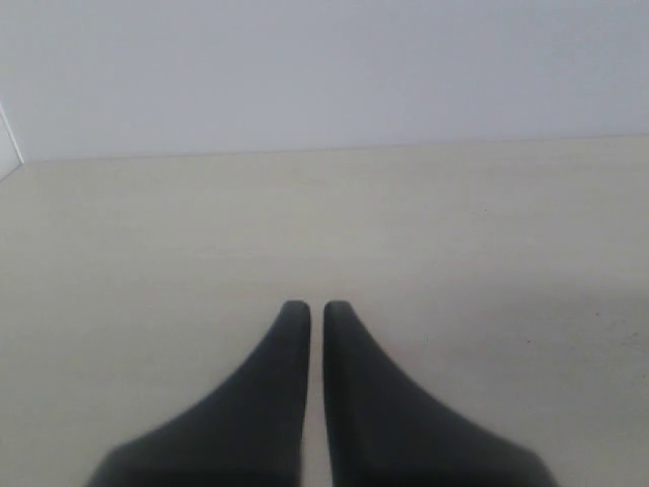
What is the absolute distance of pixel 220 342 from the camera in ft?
1.25

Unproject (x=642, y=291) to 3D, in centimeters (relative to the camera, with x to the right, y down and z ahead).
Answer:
(25.0, 5.5, 39.5)

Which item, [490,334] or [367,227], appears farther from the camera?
[367,227]

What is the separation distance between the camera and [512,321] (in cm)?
37.7

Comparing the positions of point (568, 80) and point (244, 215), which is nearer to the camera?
point (244, 215)

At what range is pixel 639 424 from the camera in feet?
0.98

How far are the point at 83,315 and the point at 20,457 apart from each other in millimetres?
130

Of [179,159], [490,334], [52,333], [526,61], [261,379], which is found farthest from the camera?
[179,159]

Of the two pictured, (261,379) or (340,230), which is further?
(340,230)

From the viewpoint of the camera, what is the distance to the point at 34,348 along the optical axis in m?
0.39

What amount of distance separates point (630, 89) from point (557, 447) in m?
0.51

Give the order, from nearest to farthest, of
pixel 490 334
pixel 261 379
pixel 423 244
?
pixel 261 379
pixel 490 334
pixel 423 244

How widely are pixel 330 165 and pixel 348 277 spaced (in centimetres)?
23.1

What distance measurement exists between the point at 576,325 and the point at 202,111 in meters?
0.50

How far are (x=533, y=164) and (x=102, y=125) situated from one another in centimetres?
55.0

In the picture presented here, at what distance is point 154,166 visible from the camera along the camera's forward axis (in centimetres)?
67.0

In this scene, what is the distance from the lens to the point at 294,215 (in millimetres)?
534

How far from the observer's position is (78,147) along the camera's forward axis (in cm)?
68.8

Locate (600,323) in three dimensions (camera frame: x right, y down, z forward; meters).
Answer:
(0.204, 0.075, 0.370)

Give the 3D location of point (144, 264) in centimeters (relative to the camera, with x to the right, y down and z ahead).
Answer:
(-16.9, 4.1, 47.7)

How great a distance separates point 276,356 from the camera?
88mm

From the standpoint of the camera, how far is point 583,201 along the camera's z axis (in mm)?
516

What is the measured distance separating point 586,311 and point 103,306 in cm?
38.7
